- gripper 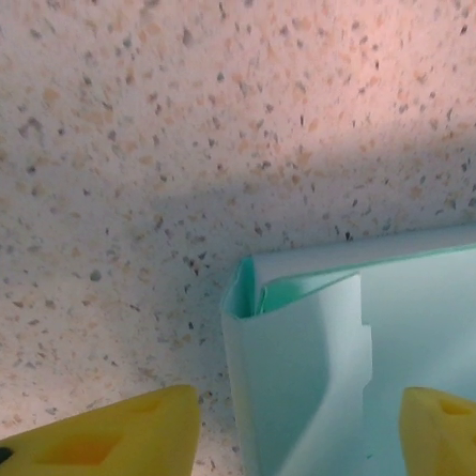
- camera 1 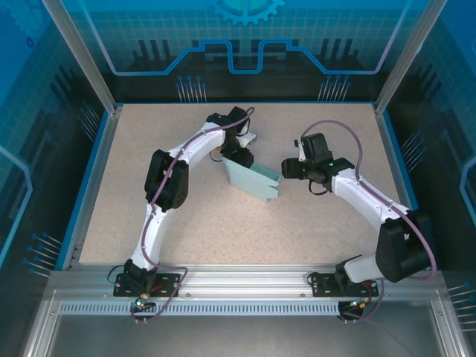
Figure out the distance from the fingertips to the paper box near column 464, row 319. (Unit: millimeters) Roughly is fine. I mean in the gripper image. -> roughly 80 millimeters
